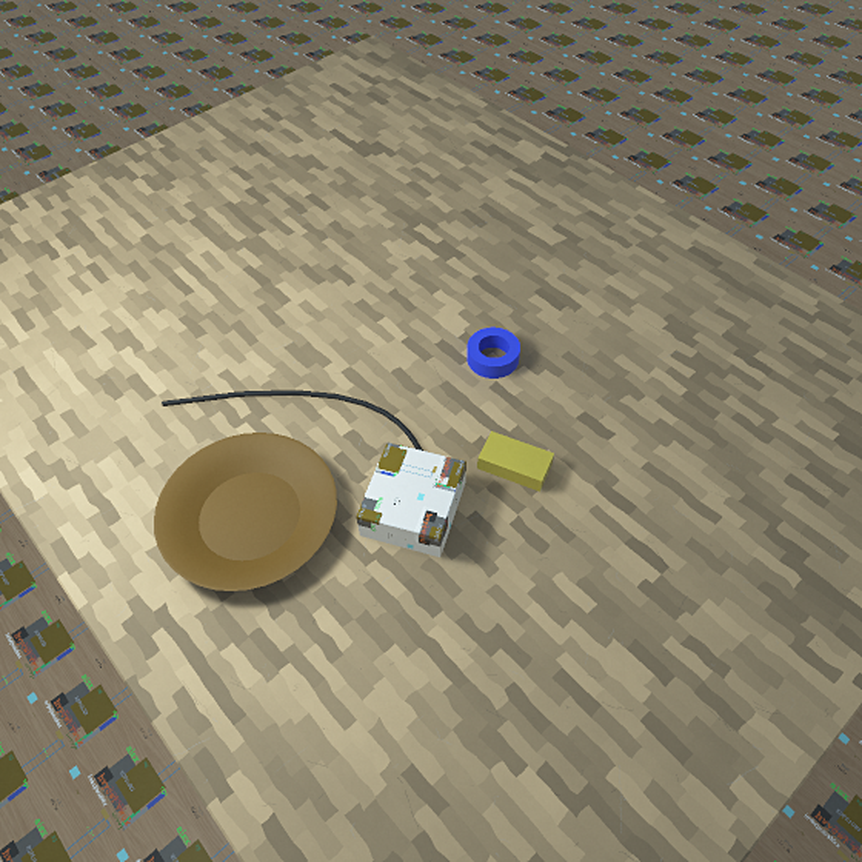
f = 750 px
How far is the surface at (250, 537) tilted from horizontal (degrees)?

approximately 0°

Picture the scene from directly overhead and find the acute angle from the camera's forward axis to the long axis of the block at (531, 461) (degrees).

approximately 63°

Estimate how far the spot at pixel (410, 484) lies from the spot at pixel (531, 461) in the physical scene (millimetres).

approximately 118 millimetres

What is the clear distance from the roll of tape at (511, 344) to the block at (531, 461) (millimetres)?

approximately 81 millimetres

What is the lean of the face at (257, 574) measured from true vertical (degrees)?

approximately 65°

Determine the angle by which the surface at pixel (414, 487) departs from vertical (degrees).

approximately 90°

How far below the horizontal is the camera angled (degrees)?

approximately 54°

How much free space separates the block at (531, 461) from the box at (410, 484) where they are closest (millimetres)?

approximately 19 millimetres

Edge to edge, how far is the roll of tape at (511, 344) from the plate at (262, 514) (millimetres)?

approximately 189 millimetres

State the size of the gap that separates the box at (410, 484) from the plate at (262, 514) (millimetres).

approximately 22 millimetres

